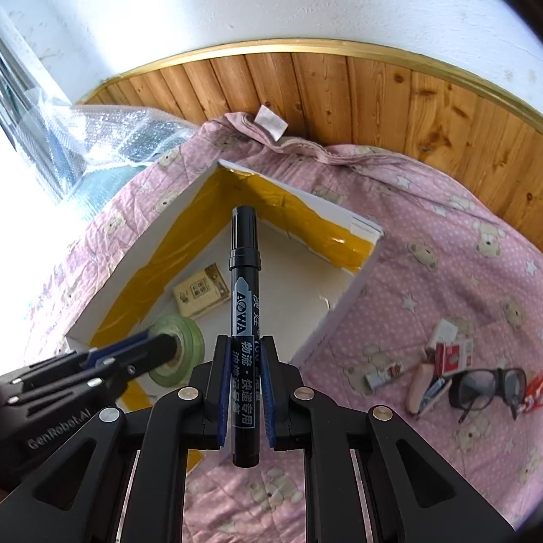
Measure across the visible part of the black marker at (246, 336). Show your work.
Real span ≈ 1.2 cm
Edge pixels: (232, 336), (258, 336)
Apparent span = 258 − 232 = 26 px
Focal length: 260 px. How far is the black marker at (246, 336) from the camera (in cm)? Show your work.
Distance = focal length × real span / apparent span = 260 × 1.2 / 26 = 12.0 cm
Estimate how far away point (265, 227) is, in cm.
37.8
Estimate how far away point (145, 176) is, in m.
0.50
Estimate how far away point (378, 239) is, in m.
0.20
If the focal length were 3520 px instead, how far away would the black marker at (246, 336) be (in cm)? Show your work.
Distance = focal length × real span / apparent span = 3520 × 1.2 / 26 = 162.5 cm
